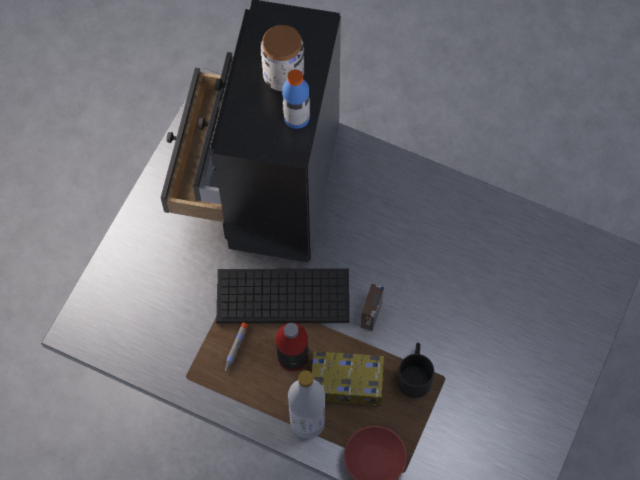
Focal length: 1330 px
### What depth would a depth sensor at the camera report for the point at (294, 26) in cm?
279 cm

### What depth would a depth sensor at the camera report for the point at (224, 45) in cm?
416 cm

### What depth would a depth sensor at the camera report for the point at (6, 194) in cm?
395 cm

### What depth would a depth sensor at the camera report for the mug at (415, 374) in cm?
296 cm

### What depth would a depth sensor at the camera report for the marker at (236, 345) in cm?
298 cm

